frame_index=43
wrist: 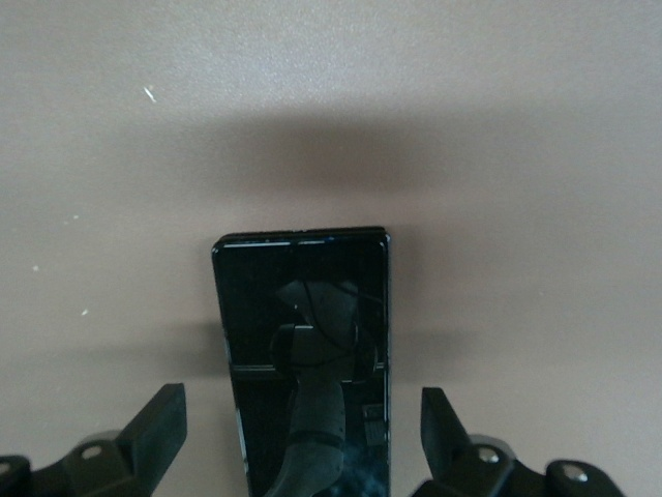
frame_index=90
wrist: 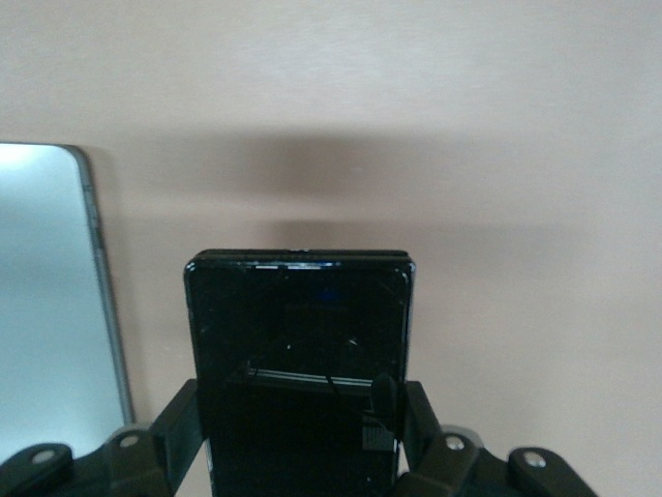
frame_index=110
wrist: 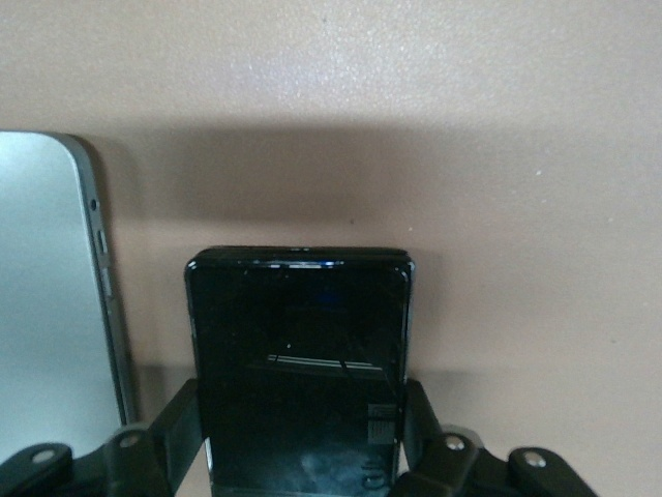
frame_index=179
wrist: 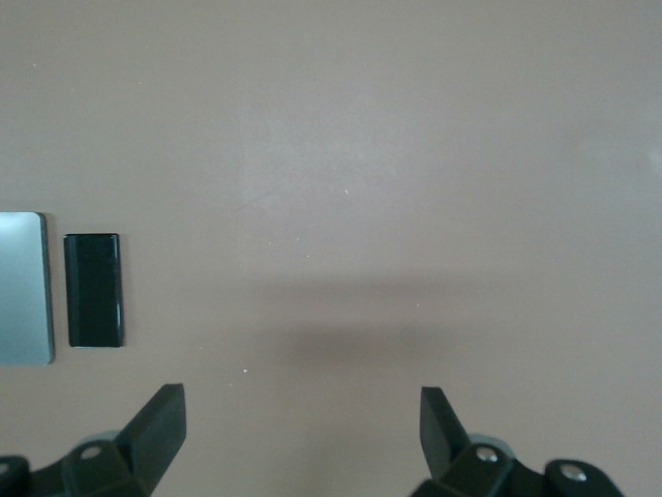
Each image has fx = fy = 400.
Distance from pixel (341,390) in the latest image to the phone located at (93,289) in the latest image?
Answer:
Approx. 36.9 cm
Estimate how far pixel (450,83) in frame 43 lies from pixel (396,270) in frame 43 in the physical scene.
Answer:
Approx. 7.7 cm
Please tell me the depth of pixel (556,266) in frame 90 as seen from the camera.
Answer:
Approx. 21.6 cm
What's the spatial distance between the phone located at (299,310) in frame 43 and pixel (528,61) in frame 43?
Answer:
Approx. 12.9 cm
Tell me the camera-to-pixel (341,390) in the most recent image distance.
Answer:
Approx. 56.2 cm
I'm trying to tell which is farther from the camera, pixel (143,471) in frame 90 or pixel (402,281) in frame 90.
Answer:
Pixel (402,281) in frame 90
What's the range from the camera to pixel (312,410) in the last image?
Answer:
Approx. 56.5 cm
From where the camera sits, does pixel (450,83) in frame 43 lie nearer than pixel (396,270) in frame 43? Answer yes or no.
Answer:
Yes
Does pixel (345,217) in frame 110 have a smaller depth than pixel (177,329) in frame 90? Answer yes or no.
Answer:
Yes
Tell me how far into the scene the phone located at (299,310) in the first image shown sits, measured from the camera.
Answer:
Approx. 16.5 cm
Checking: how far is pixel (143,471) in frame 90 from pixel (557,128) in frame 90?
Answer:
Approx. 21.4 cm
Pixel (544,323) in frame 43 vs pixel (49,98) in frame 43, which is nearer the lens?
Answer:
Pixel (49,98) in frame 43
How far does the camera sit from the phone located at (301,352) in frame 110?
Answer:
Approx. 13.1 cm
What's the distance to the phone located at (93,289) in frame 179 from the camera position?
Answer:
Approx. 54.3 cm
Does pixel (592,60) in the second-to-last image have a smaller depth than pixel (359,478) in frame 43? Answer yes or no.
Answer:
Yes
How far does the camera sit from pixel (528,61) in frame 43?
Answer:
Approx. 14.5 cm
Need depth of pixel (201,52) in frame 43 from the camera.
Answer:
Approx. 14.3 cm
